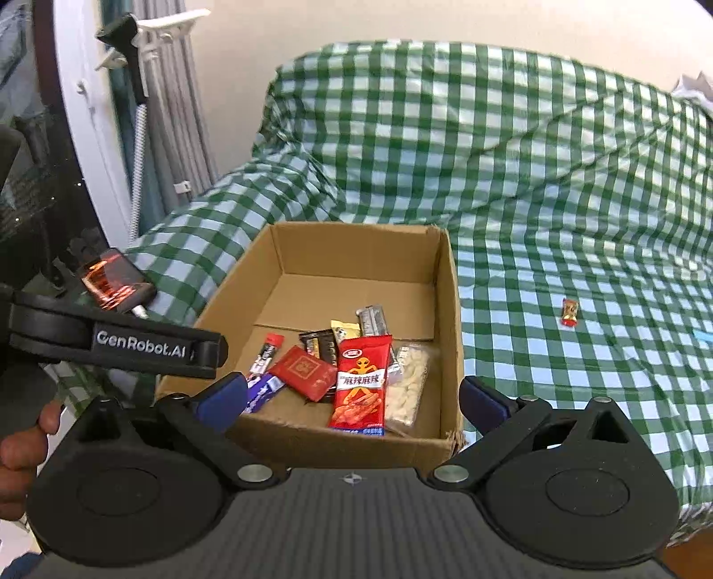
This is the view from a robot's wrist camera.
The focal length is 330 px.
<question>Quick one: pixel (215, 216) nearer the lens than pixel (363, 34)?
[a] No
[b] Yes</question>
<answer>[b]</answer>
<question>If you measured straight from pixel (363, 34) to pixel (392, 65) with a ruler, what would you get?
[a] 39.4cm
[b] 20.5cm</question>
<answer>[b]</answer>
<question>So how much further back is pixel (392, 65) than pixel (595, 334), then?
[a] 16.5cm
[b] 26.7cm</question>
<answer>[a]</answer>
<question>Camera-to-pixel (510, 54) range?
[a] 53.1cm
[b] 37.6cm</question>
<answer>[a]</answer>
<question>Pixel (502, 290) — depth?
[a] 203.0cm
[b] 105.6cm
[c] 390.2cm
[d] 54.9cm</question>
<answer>[d]</answer>
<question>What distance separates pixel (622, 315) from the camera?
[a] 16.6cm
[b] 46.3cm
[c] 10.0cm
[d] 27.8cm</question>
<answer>[b]</answer>
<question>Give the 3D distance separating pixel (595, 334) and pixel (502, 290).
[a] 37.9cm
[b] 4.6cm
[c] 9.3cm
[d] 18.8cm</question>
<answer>[d]</answer>
